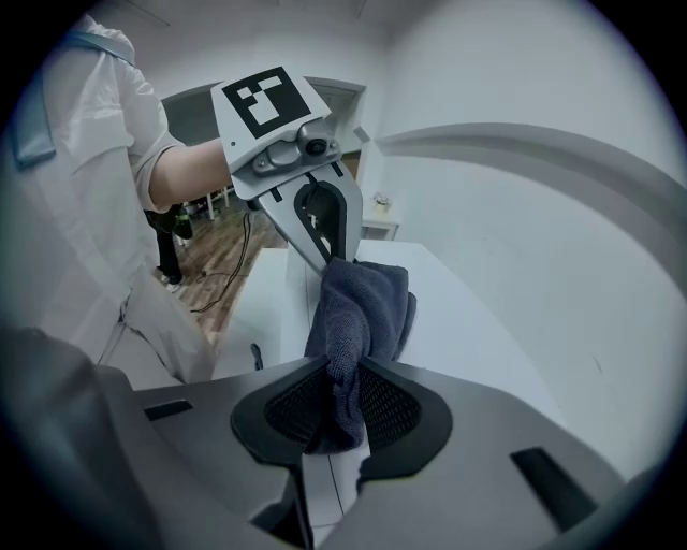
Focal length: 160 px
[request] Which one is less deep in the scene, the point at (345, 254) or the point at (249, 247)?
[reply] The point at (345, 254).
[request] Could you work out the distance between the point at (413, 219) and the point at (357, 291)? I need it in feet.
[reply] 4.1 ft.
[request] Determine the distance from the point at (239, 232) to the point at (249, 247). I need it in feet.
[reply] 2.0 ft.
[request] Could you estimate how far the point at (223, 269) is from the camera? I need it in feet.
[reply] 5.3 ft.
